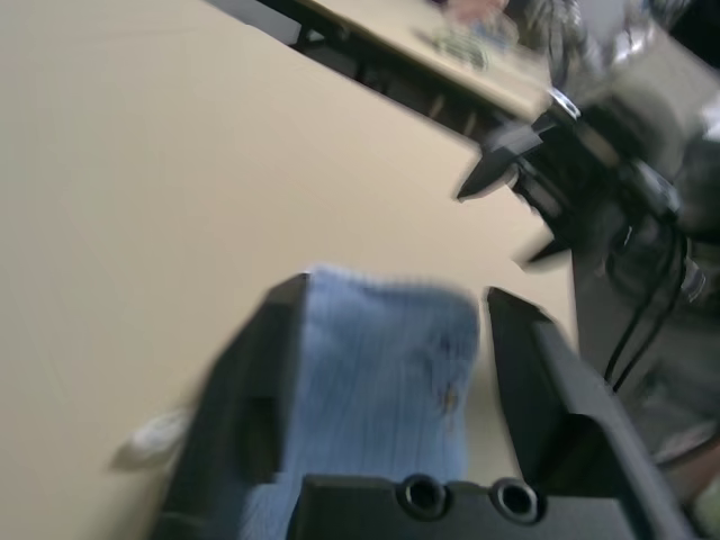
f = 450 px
What's the camera depth reading for point column 561, row 465 in metres? A rough figure will do. Return JSON.
=> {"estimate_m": 0.08}
Point column 624, row 495 is how far from point column 642, row 163 in metres? A rough figure will do. Return JSON.
=> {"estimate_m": 0.22}
quick q: point column 642, row 163 farther from cam than point column 654, row 514? Return JSON.
=> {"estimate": true}
How far off is point column 622, row 458 from whoever took this picture in metres? A rough figure will do. Return JSON.
=> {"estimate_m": 0.07}
quick q: point column 332, row 494 under 0.1 meters from the cam? Return JSON.
=> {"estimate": true}
How far is point column 624, row 495 from where the picture was taken in metres? A rough figure will do. Return JSON.
=> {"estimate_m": 0.07}
Estimate the camera's range to point column 602, row 461. (in metres) A rough figure will do. Return JSON.
=> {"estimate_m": 0.07}
